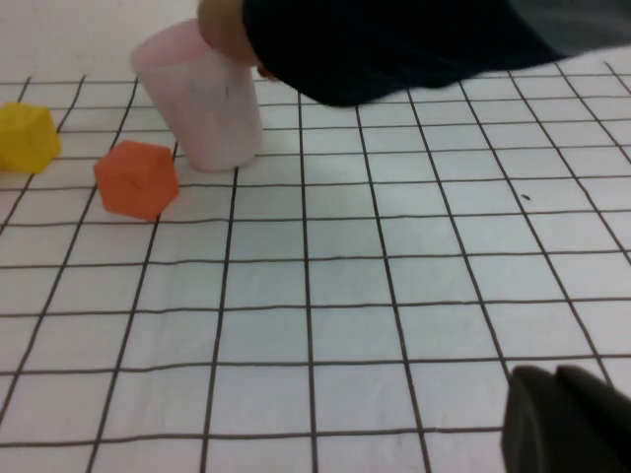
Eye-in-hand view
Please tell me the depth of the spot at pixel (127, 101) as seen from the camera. 0.422m
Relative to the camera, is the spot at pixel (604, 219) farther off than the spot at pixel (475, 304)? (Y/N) Y
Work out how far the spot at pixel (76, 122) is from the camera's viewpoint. 0.402m
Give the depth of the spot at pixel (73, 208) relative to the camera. 0.338m
